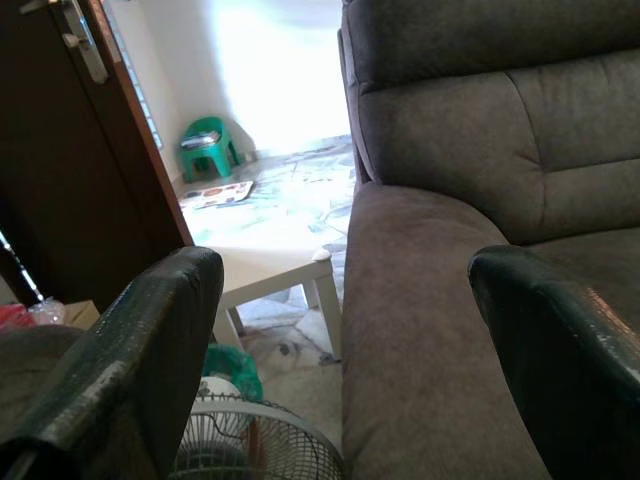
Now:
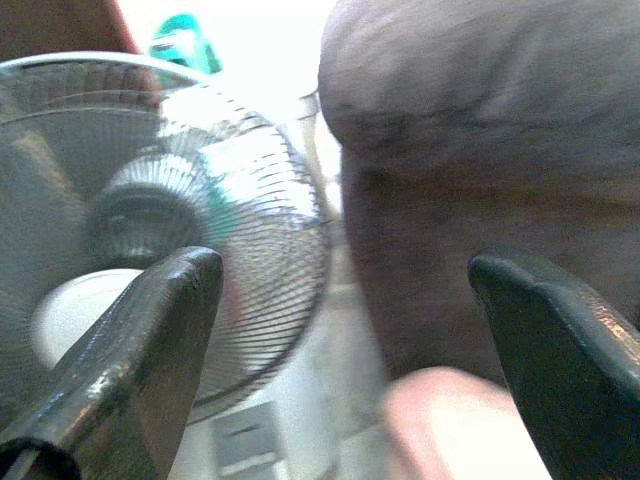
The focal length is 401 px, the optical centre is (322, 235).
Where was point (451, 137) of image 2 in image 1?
out of view
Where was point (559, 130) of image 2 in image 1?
out of view
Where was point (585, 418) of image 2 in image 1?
on the gripper
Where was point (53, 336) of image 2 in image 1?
out of view
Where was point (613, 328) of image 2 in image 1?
on the gripper
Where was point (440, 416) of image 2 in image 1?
out of view
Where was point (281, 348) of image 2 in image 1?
out of view
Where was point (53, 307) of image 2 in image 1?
out of view
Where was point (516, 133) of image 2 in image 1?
out of view
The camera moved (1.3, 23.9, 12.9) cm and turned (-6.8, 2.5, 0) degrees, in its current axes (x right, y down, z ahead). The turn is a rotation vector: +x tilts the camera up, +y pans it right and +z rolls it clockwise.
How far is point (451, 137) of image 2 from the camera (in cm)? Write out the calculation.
Match in image 1: out of view, so can't triangulate
Depth by eye ≈ 18.8 cm
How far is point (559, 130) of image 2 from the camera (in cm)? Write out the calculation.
Match in image 1: out of view, so can't triangulate
Depth by eye ≈ 17.9 cm
